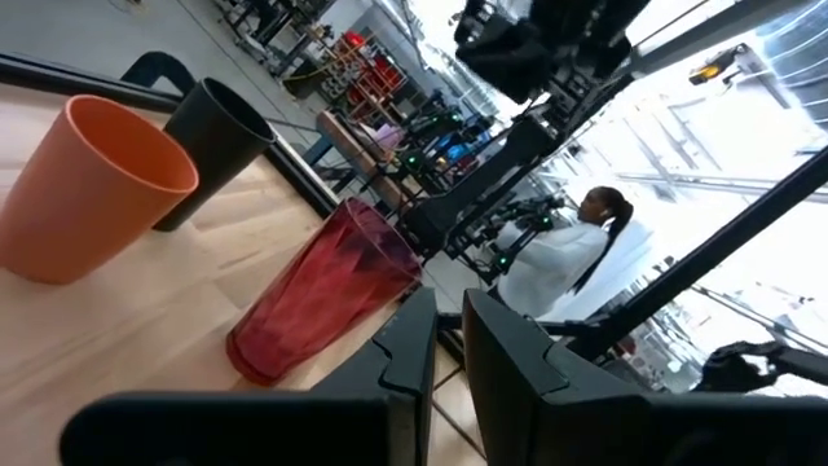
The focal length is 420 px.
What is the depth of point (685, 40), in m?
2.090
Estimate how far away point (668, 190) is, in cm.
436.9
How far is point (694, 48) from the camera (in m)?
2.084
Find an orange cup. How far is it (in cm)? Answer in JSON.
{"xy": [108, 176], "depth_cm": 21.9}
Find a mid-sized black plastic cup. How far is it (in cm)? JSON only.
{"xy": [216, 127], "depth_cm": 33.7}
